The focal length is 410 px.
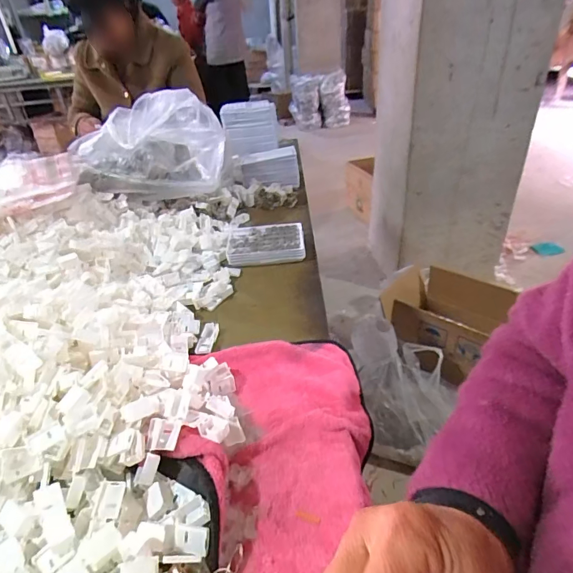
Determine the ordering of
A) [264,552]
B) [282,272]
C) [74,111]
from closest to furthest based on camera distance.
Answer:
[264,552]
[282,272]
[74,111]

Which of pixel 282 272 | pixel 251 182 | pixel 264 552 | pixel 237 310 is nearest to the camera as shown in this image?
pixel 264 552

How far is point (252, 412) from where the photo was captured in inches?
16.90

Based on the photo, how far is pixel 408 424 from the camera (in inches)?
44.03

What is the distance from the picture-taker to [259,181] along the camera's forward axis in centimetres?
90.9

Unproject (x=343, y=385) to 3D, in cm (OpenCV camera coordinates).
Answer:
(6.3, 10.9, 44.4)

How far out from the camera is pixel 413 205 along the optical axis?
60.43 inches

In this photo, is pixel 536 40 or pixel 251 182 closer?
pixel 251 182

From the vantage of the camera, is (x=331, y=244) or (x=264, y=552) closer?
(x=264, y=552)

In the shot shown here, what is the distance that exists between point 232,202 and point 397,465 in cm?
81.4

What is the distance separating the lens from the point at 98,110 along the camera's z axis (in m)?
1.365

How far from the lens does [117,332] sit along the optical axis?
1.421 ft

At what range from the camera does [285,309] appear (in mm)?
577

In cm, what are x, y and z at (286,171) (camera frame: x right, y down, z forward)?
(0.1, -26.2, 92.6)

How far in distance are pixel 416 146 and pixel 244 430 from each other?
130.1 cm

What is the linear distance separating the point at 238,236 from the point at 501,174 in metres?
1.307

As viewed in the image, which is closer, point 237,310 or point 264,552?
point 264,552

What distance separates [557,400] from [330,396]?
20.9cm

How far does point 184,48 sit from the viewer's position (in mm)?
1383

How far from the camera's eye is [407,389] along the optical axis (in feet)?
3.741

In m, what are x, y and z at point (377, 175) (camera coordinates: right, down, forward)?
(0.436, -0.532, 1.947)

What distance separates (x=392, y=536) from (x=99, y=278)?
0.510 metres

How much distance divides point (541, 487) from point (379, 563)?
13.3cm
